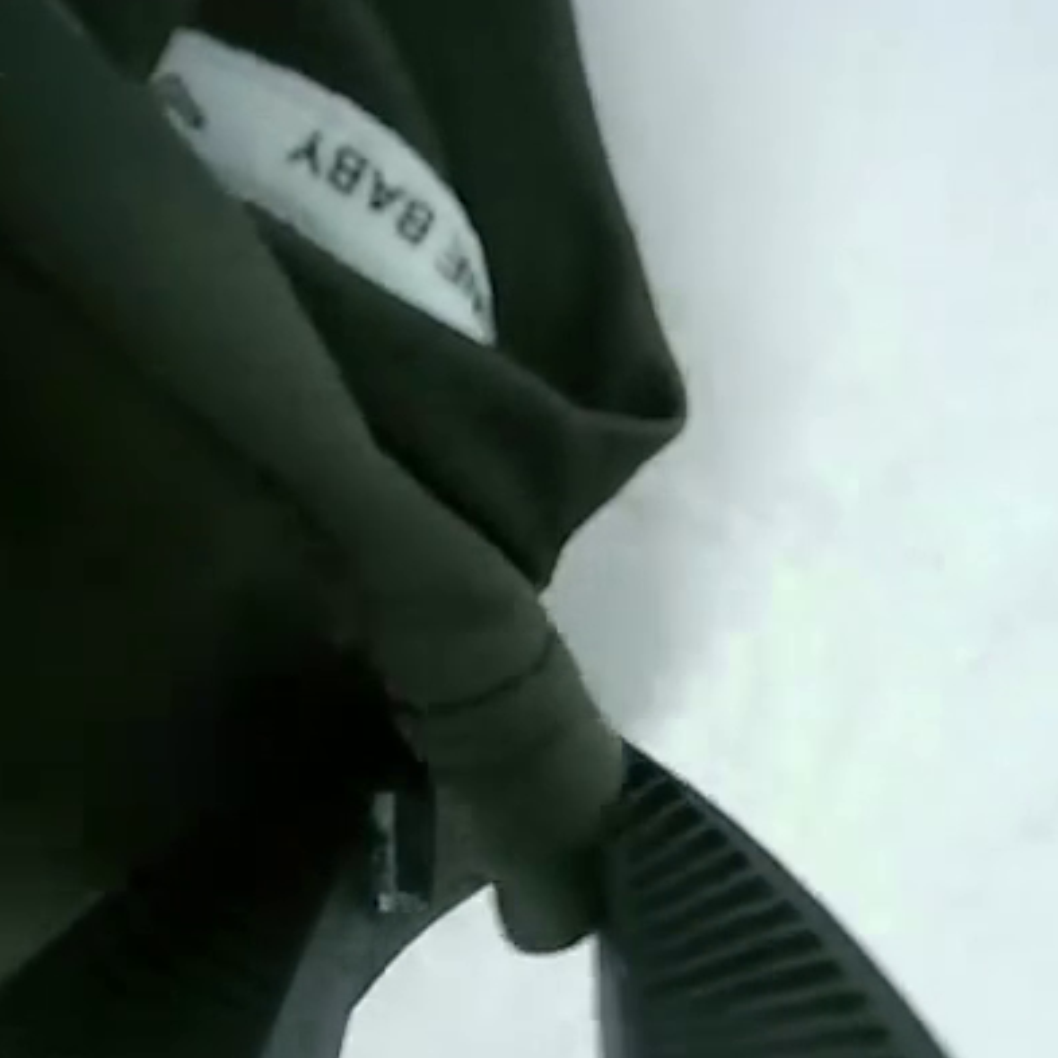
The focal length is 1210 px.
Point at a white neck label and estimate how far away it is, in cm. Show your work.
Pixel: (335, 187)
Edges: (160, 62), (486, 272)
Size in the image = √((486 - 160)² + (272 - 62)²) = 388 px
Actual size ≈ 2.8 cm
Distance = focal length × actual size / size in the image = 1210 × 2.8 / 388 = 8.7 cm
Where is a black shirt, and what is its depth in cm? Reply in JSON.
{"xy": [14, 534], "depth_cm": 11.2}
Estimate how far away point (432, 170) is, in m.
0.090
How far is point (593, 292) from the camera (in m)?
0.095
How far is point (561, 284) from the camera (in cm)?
9.6
